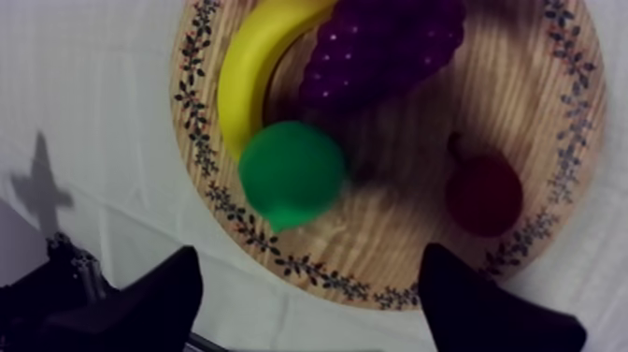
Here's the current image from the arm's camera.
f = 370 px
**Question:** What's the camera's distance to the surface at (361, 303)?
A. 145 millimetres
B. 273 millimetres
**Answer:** B

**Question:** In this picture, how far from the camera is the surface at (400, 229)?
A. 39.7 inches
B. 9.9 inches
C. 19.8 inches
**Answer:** B

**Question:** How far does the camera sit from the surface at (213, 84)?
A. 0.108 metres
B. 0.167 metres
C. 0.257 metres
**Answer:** C

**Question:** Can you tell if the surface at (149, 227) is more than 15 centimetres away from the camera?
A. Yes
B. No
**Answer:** A

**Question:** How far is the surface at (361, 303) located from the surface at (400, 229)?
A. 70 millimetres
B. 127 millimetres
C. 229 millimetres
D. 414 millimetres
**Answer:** A

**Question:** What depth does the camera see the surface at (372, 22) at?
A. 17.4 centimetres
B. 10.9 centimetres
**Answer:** A

